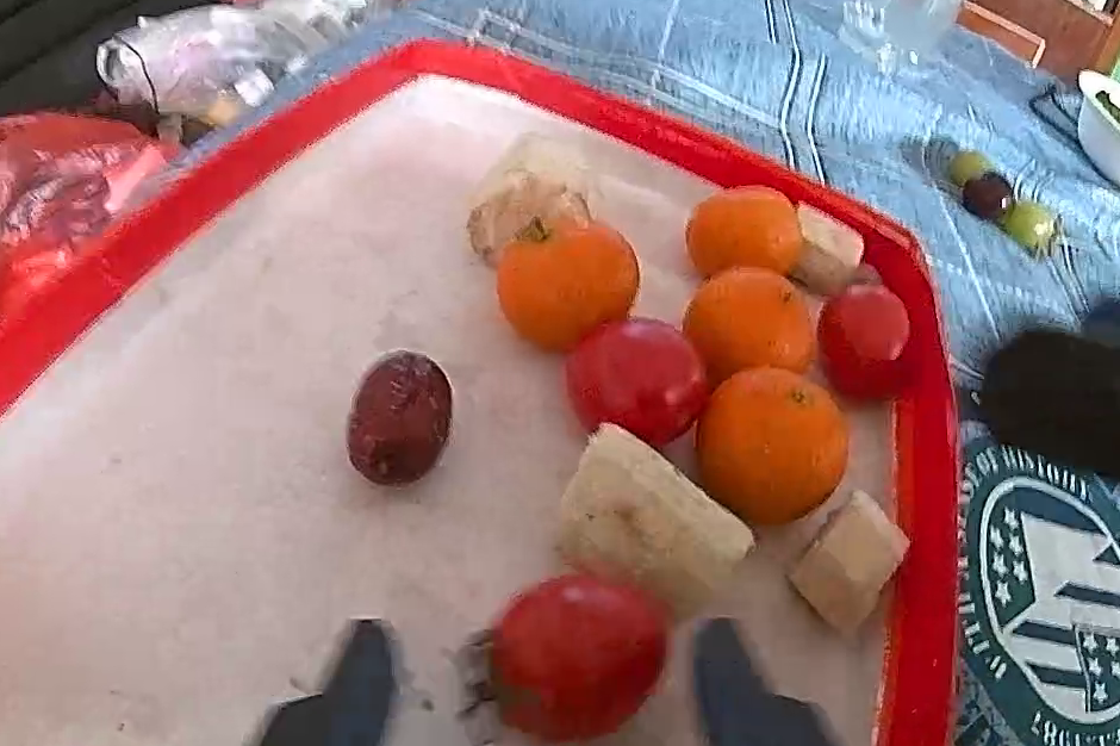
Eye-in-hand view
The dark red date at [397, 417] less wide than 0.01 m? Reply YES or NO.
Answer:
NO.
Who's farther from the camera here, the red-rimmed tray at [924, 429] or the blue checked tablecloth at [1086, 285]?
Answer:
The blue checked tablecloth.
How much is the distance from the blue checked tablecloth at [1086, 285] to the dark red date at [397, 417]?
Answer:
Approx. 0.356 m.
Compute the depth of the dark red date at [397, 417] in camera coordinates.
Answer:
Approx. 0.143 m.
